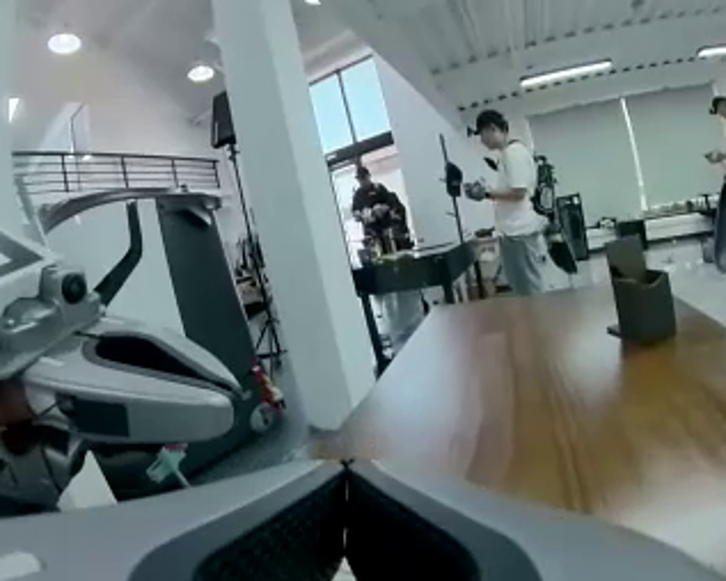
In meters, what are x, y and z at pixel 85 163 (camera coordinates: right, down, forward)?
(-4.897, -2.283, 4.909)

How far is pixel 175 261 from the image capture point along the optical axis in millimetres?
1131

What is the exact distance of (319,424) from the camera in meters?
1.301

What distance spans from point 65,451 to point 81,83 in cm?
746.0

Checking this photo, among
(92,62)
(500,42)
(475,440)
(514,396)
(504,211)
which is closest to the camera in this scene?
(475,440)

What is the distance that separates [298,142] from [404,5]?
210.5 centimetres

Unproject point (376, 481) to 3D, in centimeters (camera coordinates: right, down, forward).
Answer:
(0.4, 5.5, 9.2)

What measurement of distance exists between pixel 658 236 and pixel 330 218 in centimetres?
550.7

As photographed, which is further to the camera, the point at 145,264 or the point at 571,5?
the point at 571,5

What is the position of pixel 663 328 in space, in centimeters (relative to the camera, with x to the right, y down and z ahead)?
(48.8, 6.0, 46.4)

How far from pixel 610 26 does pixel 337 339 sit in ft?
15.165

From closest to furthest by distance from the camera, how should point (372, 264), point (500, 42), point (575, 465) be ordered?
point (575, 465)
point (372, 264)
point (500, 42)

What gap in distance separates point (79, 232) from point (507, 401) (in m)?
1.221

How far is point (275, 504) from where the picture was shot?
72 mm

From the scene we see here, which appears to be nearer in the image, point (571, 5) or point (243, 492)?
point (243, 492)

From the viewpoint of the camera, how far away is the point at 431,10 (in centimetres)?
257.0

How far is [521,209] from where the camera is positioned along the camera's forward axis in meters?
2.238

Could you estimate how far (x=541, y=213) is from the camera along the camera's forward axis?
7.294ft

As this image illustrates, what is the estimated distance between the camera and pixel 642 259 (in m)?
0.516

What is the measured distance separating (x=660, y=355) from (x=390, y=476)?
539mm

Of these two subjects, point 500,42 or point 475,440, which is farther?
point 500,42

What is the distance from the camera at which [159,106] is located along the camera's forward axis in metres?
5.874

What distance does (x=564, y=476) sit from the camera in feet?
0.880
